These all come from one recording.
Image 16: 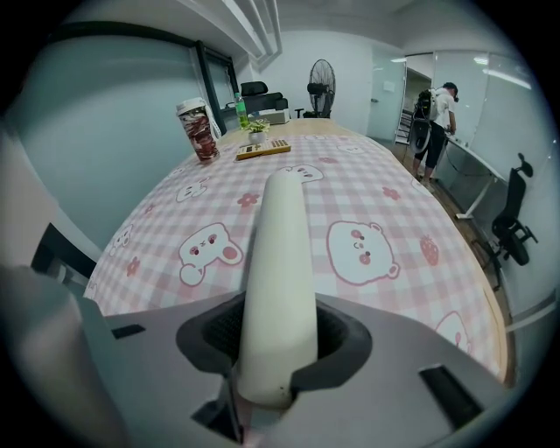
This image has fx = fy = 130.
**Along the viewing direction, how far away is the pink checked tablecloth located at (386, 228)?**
About 14.2 centimeters

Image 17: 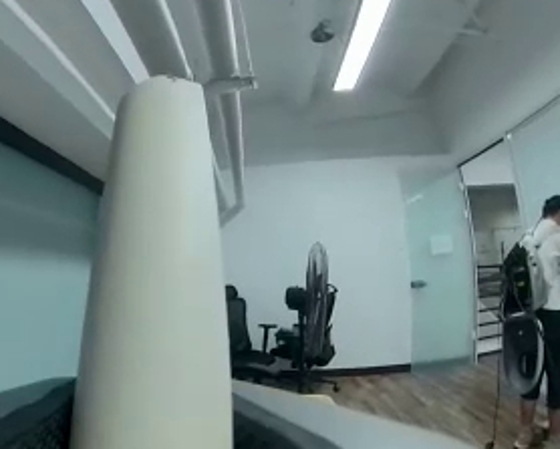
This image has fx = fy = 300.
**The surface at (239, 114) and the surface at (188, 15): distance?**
About 124.4 centimeters

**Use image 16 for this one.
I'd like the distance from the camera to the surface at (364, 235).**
About 13.9 centimeters

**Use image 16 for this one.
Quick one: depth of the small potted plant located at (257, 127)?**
About 35.9 centimeters

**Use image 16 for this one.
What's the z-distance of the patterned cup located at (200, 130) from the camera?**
About 28.6 centimeters

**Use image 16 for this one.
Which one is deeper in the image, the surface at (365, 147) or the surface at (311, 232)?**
The surface at (365, 147)

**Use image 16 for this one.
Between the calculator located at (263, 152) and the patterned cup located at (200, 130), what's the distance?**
About 18.9 centimeters

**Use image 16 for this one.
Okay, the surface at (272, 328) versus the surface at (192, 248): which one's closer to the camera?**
The surface at (272, 328)

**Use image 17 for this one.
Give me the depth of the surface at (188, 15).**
About 200.5 centimeters

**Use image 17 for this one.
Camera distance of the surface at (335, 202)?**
About 366.2 centimeters

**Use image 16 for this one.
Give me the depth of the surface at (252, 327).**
About 7.0 centimeters

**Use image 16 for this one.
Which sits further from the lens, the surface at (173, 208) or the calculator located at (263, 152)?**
The calculator located at (263, 152)

